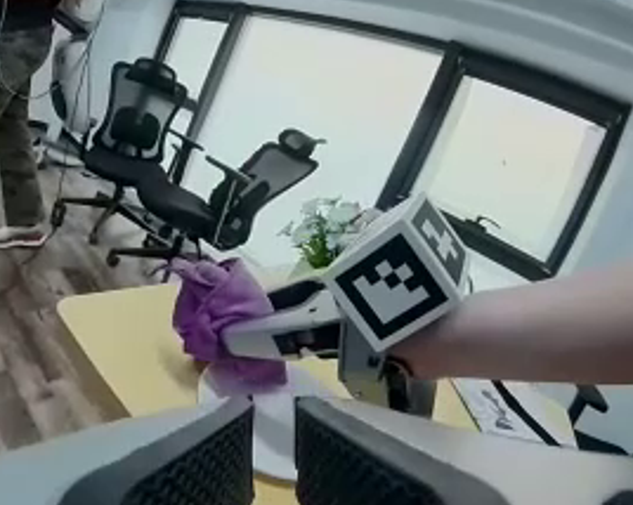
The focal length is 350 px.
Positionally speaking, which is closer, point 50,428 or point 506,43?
point 50,428

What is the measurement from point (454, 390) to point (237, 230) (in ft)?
4.998

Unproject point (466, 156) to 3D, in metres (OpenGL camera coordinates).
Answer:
(0.797, 0.492, -1.800)

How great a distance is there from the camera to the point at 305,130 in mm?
2230

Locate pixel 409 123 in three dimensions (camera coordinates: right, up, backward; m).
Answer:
(0.531, 0.711, -1.912)

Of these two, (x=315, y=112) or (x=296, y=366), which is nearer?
(x=296, y=366)

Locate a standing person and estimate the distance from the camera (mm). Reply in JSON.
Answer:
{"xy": [24, 50], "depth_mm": 901}

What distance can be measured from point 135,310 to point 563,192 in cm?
188.9

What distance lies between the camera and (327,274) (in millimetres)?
225

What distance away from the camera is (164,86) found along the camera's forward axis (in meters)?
2.075

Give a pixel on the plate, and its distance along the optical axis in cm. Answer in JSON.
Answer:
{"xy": [275, 433], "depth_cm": 29.0}

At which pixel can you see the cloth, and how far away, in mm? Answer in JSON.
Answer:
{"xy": [218, 315], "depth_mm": 294}

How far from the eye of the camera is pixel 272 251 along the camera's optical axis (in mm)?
2373

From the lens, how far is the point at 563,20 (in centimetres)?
124.4

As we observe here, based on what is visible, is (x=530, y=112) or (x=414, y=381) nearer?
(x=414, y=381)

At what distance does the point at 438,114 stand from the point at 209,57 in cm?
195.8

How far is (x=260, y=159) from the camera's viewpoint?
6.938 ft

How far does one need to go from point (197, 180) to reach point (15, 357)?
196.4 centimetres

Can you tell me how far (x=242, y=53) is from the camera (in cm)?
246.9

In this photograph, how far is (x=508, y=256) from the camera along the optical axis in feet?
5.486
